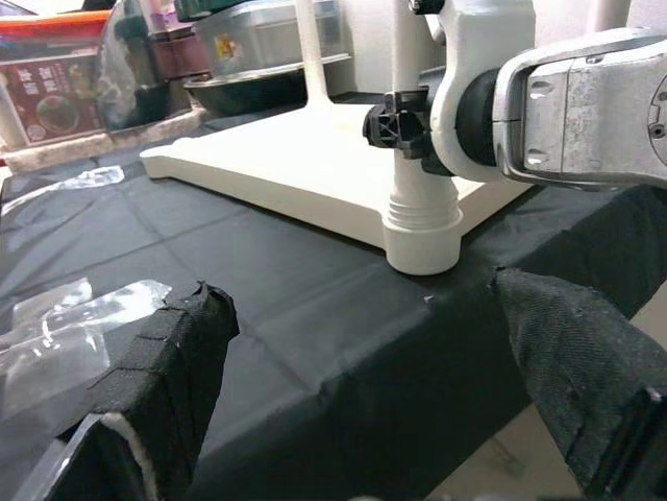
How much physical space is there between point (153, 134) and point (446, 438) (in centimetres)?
122.2

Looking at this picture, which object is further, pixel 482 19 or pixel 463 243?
pixel 463 243

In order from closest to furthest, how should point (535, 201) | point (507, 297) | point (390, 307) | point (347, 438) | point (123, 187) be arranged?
1. point (507, 297)
2. point (347, 438)
3. point (390, 307)
4. point (535, 201)
5. point (123, 187)

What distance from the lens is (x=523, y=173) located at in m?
0.181

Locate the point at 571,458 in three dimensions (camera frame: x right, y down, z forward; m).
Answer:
(0.040, 0.037, 0.075)

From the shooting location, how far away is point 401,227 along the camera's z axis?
29.8 cm

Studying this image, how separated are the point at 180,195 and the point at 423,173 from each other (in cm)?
38.6

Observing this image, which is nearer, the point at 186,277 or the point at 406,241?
the point at 406,241

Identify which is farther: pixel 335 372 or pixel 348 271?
pixel 348 271

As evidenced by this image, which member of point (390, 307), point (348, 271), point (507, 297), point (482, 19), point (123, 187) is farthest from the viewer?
point (123, 187)

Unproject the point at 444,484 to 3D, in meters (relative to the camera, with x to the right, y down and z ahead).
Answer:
(0.068, 0.155, 0.279)

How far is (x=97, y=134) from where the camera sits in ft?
3.822

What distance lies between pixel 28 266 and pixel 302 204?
274 mm

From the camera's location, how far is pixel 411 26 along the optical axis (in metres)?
0.234

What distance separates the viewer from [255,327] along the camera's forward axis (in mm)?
287

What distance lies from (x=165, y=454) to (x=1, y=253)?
511mm

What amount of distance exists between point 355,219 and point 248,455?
0.691 ft

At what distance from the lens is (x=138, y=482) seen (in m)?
0.062

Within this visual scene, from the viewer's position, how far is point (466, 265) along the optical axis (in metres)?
0.316

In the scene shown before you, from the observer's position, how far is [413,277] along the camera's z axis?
316 millimetres

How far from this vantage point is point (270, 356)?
0.259m

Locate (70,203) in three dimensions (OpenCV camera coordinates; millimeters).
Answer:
(-374, -60, 590)

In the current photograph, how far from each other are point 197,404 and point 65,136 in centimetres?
130.1
